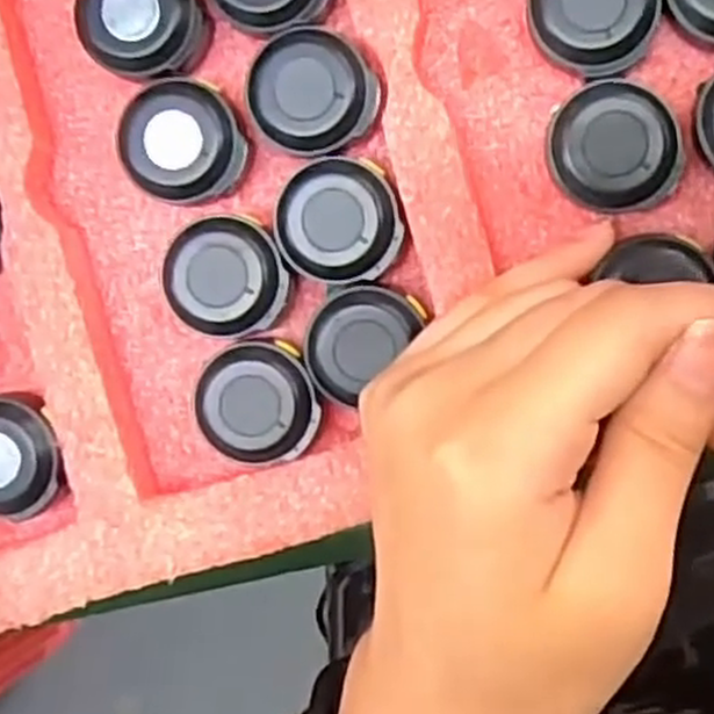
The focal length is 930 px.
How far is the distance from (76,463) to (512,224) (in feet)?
0.395

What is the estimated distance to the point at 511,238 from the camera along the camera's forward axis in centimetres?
21.8

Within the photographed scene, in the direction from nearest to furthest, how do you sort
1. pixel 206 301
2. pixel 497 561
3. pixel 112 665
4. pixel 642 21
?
pixel 497 561 < pixel 642 21 < pixel 206 301 < pixel 112 665

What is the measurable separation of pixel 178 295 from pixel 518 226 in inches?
3.21

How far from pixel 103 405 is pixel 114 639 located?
1214 mm

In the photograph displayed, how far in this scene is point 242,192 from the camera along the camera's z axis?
0.230 metres

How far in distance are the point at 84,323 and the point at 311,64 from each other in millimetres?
83

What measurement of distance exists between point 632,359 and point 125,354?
0.431 ft

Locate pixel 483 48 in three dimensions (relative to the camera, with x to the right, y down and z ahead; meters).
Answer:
(0.030, -0.073, 0.215)

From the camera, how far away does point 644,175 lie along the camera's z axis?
200 mm

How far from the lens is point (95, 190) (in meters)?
0.238

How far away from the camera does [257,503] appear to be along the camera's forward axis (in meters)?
0.225

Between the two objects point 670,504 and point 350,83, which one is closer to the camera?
point 670,504

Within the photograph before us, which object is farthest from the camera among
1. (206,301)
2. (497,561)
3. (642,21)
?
(206,301)

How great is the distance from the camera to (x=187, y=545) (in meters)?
0.230

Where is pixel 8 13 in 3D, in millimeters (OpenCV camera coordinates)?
(-85, -84, 232)

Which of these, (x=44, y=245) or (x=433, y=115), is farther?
(x=44, y=245)

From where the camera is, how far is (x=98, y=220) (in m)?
0.238

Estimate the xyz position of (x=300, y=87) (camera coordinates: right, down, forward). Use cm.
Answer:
(-1.3, -6.1, 21.1)

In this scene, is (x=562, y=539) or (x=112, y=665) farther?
(x=112, y=665)

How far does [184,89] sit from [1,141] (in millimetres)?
47

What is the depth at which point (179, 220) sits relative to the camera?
23.5 cm

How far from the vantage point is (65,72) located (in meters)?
0.240
